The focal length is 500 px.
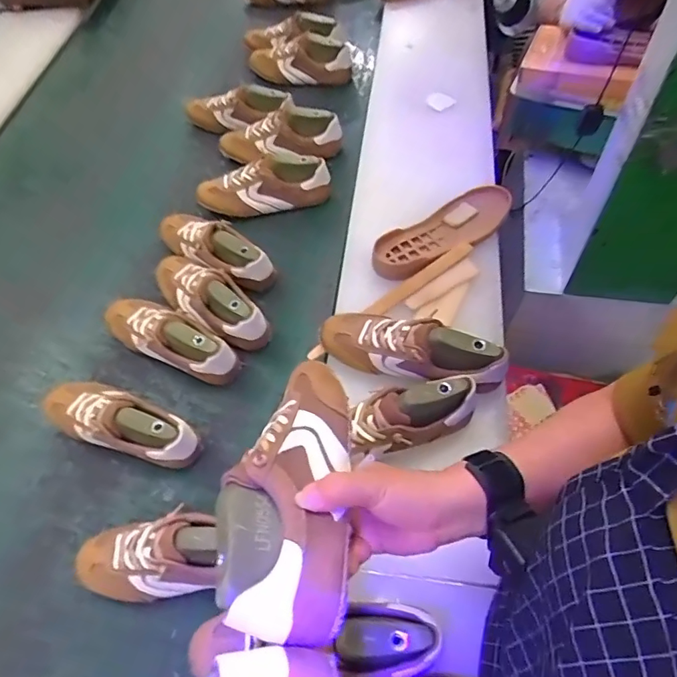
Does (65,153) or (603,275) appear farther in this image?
(65,153)

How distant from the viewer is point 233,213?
96.1cm

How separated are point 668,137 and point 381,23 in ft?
3.237

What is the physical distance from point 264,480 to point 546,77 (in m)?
0.887

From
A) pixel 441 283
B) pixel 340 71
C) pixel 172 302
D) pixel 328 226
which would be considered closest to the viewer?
pixel 441 283

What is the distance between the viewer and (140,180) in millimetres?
1010

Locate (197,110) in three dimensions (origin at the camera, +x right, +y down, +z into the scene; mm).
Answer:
(-317, -515, 1121)

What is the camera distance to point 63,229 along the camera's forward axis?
1.024 m

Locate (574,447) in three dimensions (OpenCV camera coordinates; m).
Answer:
(0.198, 0.091, 0.417)

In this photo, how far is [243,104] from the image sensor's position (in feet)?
3.486

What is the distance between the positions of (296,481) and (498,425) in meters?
0.387

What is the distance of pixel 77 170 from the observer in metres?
1.035

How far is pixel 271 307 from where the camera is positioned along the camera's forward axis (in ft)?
2.760

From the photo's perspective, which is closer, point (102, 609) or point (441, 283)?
point (102, 609)

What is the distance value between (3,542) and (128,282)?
1.462ft

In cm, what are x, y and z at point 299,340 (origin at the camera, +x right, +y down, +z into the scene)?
(-6.6, 0.4, 83.3)

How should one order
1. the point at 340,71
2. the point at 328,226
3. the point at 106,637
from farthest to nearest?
the point at 340,71 → the point at 328,226 → the point at 106,637

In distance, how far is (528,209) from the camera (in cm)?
97.5

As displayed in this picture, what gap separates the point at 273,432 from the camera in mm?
417

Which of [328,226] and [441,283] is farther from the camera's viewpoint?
[328,226]

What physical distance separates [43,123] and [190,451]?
0.823m

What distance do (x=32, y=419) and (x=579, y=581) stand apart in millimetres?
773

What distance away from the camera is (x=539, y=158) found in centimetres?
101.4
